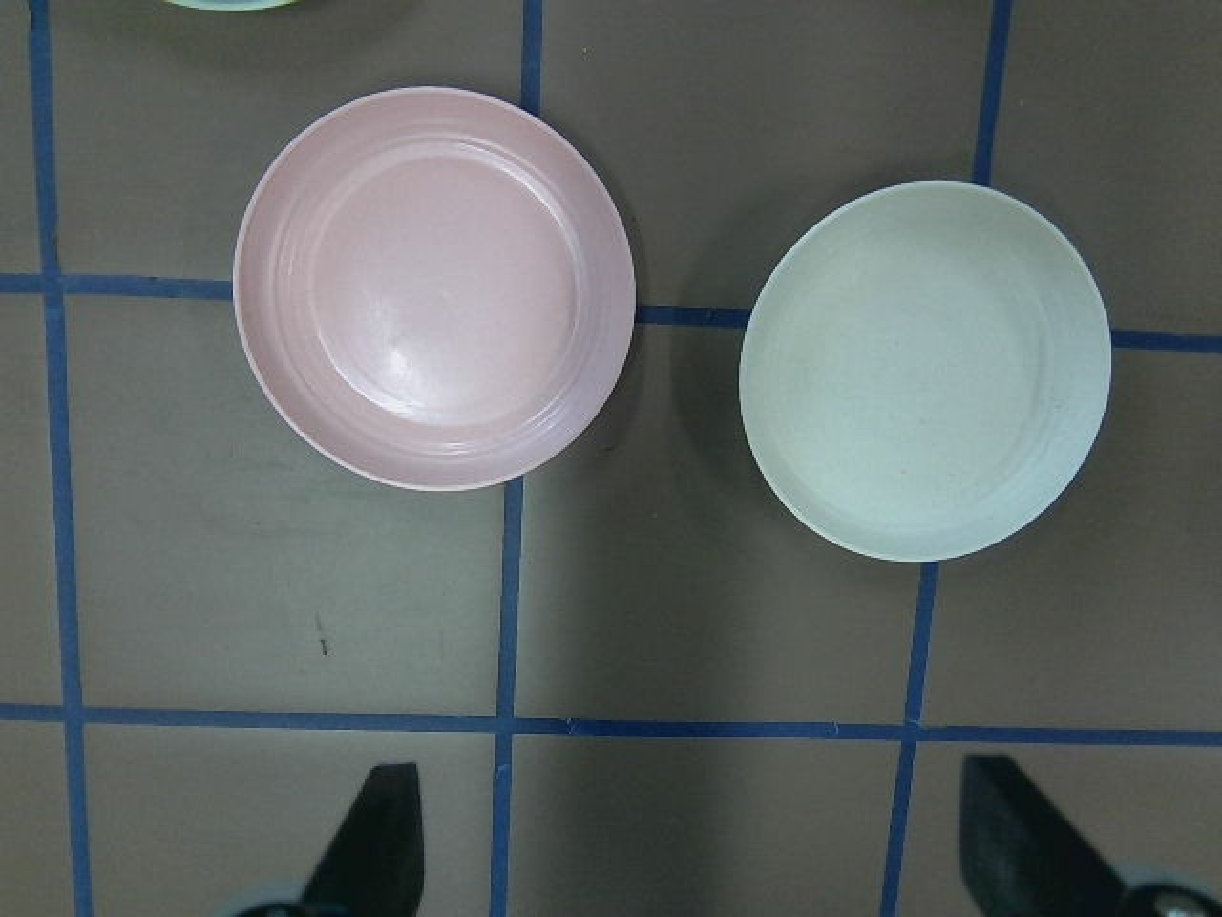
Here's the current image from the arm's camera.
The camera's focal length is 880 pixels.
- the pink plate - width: 203 mm
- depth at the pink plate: 472 mm
